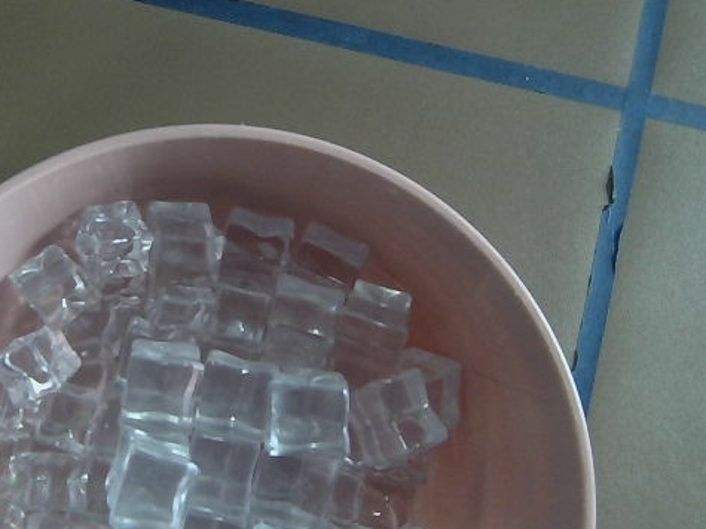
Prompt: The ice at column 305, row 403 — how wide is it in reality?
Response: 0.025 m

